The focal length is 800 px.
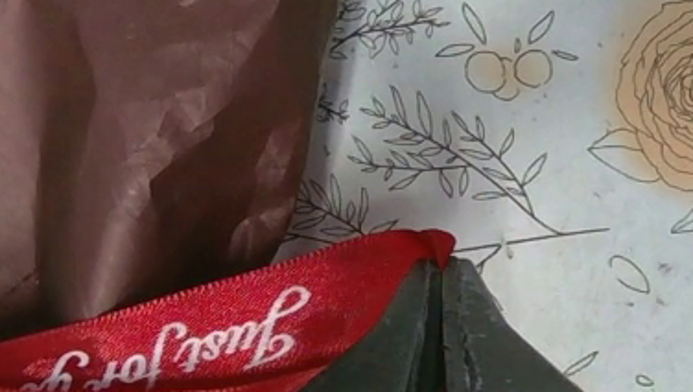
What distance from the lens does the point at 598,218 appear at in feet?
0.553

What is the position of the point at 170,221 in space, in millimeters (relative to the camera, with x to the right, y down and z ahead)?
(-34, 5, 163)

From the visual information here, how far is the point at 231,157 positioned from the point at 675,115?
0.298 ft

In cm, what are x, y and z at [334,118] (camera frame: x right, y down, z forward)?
(-0.2, -1.8, 18.9)

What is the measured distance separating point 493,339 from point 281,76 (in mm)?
76

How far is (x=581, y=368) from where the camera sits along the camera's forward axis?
17.7 centimetres

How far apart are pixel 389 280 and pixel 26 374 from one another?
0.075 m

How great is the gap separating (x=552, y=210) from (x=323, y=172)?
5.5 centimetres

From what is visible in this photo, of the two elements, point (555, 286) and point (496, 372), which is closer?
point (496, 372)

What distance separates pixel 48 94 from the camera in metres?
0.155

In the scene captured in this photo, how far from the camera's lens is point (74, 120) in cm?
15.6

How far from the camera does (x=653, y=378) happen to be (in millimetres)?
171

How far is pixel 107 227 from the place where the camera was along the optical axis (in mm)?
162

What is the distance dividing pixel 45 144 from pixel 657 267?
0.126 metres

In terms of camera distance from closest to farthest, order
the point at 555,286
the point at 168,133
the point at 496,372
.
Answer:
the point at 496,372 → the point at 168,133 → the point at 555,286

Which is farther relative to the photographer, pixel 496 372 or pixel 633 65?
pixel 633 65

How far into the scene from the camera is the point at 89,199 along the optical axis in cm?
16.1

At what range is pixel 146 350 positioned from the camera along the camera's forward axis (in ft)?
0.532

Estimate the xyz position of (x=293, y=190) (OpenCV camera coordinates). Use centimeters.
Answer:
(-1.1, -0.1, 17.6)

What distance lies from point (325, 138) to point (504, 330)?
0.096 metres

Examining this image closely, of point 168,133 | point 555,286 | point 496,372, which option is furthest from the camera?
point 555,286

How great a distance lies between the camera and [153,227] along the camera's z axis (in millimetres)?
161
